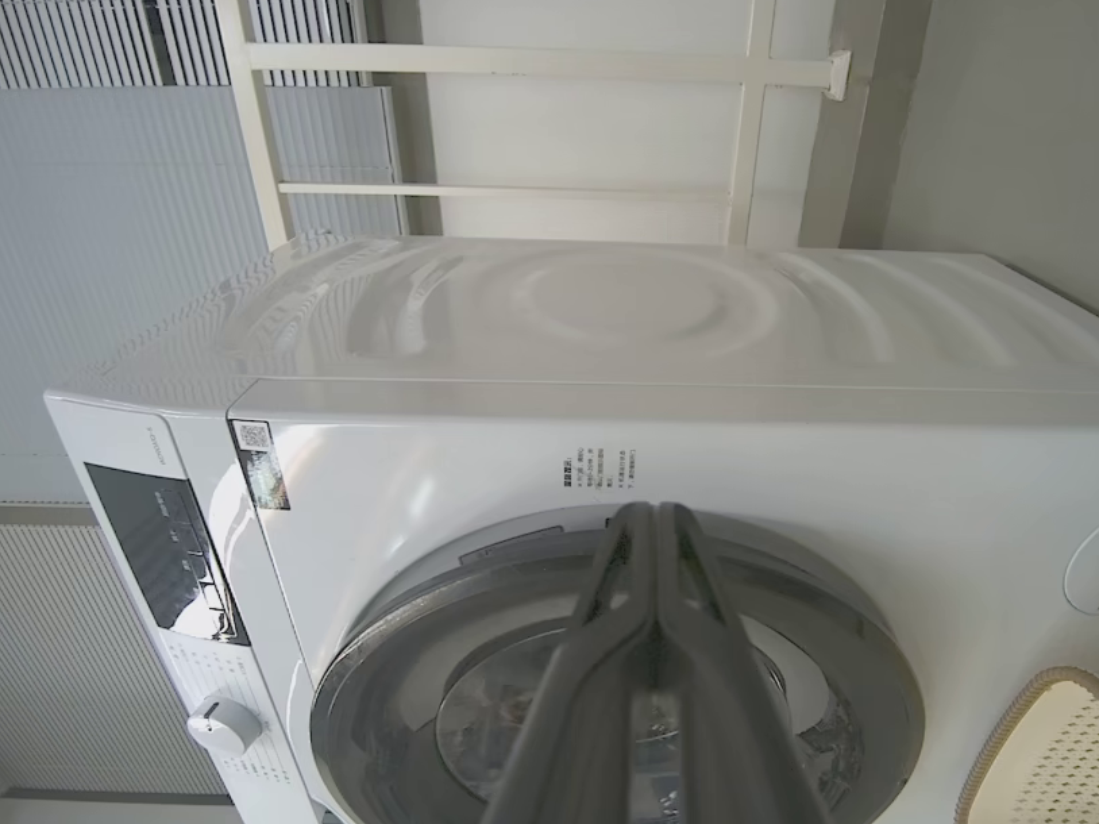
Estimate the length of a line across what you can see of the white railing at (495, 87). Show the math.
Real span ~ 89.8 cm
Edge pixels: (232, 87), (844, 87)
Span in the image = 844 - 232 = 612 px
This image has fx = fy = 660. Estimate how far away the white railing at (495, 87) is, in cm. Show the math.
Depth = focal length * real span / span in the image = 660 * 89.8 / 612 = 96.8 cm
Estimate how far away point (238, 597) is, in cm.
44.4
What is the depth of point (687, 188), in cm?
109.7
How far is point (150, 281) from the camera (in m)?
1.182
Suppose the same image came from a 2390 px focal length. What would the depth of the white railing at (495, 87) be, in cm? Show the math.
Depth = focal length * real span / span in the image = 2390 * 89.8 / 612 = 350.7 cm
